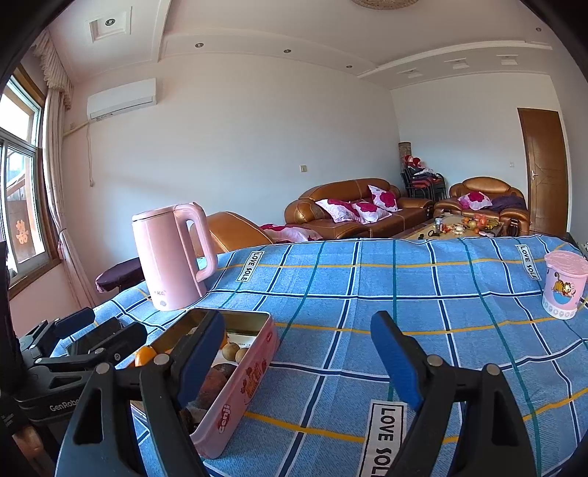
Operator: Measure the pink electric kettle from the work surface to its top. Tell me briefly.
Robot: The pink electric kettle stands 19 cm high.
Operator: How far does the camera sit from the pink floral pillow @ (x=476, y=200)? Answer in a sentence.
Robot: The estimated depth of the pink floral pillow @ (x=476, y=200) from the camera is 237 cm.
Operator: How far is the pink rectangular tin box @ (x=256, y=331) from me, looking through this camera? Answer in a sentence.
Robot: The z-distance from the camera to the pink rectangular tin box @ (x=256, y=331) is 31 cm.
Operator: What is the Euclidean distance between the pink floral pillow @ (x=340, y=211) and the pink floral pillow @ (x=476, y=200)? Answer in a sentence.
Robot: The segment joining the pink floral pillow @ (x=340, y=211) and the pink floral pillow @ (x=476, y=200) has a length of 209 cm.
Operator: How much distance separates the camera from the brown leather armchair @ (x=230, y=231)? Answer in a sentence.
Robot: In this image, the depth of the brown leather armchair @ (x=230, y=231) is roughly 126 cm.
